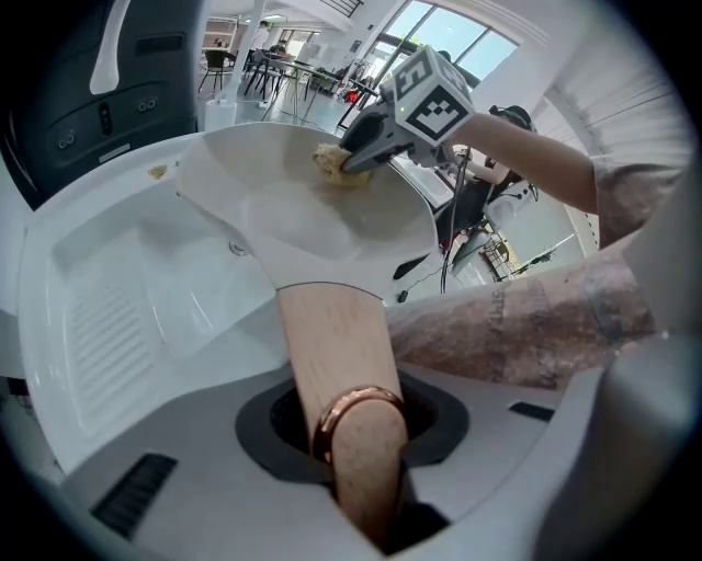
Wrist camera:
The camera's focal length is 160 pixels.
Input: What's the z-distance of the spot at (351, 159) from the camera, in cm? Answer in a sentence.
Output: From the viewpoint of this photo, the spot at (351, 159) is 20.9 centimeters away.
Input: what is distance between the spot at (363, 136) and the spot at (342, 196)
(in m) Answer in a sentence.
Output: The real-world distance between the spot at (363, 136) and the spot at (342, 196) is approximately 0.106 meters.
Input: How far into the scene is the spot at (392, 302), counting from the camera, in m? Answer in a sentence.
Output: The spot at (392, 302) appears at a camera distance of 1.419 meters.
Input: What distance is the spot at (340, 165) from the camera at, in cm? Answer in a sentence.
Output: From where the picture was taken, the spot at (340, 165) is about 22.4 centimeters away.
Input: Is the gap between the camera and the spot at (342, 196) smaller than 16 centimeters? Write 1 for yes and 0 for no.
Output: 0
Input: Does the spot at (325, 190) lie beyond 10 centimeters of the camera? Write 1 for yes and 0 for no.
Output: 1
